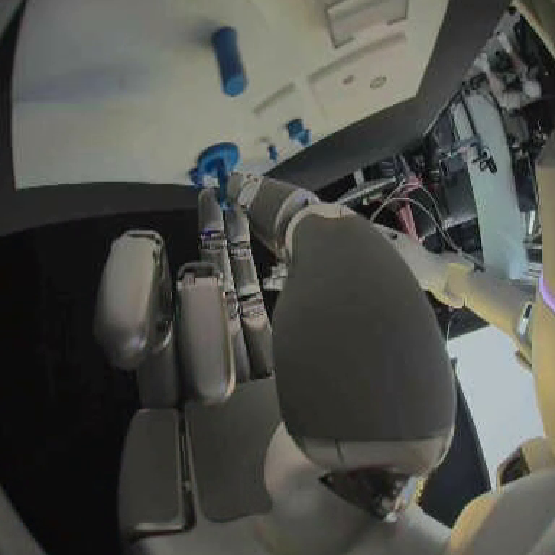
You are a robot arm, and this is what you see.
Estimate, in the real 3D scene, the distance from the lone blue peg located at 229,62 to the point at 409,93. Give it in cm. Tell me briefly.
Roughly 30.7 cm.
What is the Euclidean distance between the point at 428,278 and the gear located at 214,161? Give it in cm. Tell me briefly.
Somewhere around 51.8 cm.
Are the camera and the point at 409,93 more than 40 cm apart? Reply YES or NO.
NO
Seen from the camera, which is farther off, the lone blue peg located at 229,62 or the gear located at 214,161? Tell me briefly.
The gear, I'd say.
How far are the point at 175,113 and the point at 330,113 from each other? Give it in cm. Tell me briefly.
Straight line: 20.6 cm.
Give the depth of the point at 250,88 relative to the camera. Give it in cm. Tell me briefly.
Roughly 15.5 cm.
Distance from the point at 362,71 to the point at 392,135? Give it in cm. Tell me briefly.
Estimated: 31.6 cm.
